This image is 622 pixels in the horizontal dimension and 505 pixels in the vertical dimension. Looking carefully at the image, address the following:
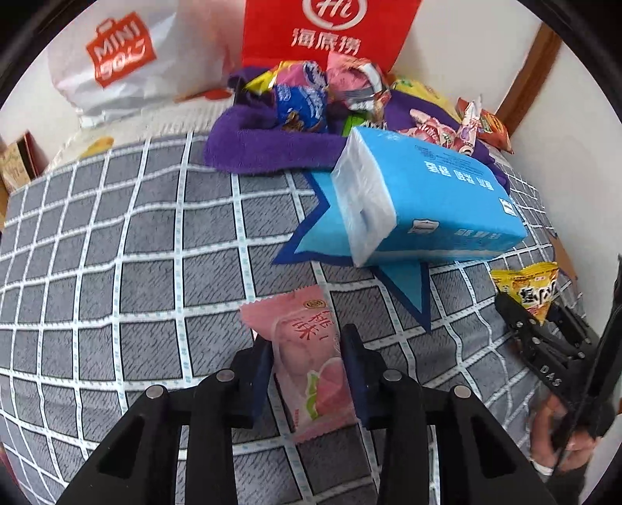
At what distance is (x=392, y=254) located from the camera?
13.9 centimetres

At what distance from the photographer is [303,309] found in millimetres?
107

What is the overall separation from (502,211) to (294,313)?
17.1 cm

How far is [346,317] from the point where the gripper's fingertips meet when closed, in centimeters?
2.4

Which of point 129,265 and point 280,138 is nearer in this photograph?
point 129,265

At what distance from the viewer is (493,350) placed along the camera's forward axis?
0.139m

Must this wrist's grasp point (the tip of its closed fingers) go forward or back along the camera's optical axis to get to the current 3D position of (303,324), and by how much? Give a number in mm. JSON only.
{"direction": "back", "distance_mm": 28}

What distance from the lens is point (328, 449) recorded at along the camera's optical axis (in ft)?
0.312

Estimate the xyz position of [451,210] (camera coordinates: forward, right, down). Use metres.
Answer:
(0.116, 0.083, -0.034)

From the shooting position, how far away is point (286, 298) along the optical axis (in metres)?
0.109

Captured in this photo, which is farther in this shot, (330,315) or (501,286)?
(501,286)

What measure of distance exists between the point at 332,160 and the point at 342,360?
5.69 inches

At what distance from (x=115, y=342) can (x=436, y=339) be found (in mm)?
200

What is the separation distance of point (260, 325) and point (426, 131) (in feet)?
0.940

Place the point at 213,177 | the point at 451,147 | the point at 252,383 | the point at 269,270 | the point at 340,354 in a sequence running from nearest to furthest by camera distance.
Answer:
1. the point at 252,383
2. the point at 340,354
3. the point at 269,270
4. the point at 213,177
5. the point at 451,147

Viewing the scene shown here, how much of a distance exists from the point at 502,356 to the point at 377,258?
0.461ft

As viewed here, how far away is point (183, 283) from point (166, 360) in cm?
4.6

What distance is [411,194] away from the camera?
113 millimetres

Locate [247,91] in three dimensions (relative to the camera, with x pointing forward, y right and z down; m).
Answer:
(0.198, -0.064, -0.191)

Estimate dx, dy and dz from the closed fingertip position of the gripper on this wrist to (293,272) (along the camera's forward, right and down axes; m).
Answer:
(0.012, -0.007, -0.033)

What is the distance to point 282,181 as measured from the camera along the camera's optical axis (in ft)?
0.568

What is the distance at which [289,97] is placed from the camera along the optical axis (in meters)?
0.151

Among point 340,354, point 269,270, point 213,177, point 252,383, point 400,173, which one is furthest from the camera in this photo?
point 213,177

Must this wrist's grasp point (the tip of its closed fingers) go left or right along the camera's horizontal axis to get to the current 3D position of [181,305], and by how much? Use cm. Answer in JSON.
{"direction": "left", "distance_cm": 7.0}

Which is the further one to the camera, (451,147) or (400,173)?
(451,147)

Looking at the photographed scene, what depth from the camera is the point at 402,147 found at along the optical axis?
5.15 inches

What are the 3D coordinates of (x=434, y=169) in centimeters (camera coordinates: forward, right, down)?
(12.7, 8.2, -6.4)
